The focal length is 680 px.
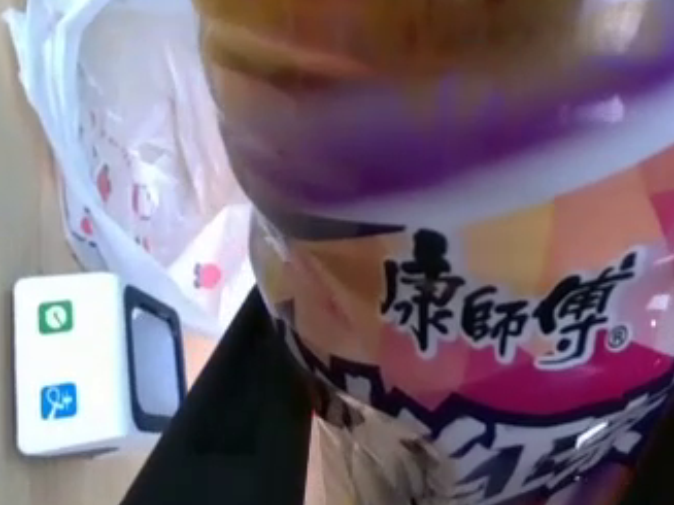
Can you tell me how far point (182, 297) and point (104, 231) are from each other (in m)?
0.08

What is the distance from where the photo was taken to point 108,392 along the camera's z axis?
35.8 centimetres

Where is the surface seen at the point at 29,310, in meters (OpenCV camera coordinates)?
(-0.158, 0.030, 0.368)

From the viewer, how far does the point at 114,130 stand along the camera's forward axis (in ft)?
2.11

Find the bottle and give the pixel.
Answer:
(508, 260)

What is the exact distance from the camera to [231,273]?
25.53 inches

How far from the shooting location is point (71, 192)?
0.48 metres

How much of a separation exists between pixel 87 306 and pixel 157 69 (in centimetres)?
37.2

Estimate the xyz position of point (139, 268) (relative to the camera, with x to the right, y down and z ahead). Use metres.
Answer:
(-0.143, 0.013, 0.511)

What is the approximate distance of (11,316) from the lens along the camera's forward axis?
39.0cm

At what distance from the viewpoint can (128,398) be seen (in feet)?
1.19

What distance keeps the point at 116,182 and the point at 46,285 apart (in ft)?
0.86

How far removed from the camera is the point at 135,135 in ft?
2.27

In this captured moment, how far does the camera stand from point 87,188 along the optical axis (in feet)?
1.57
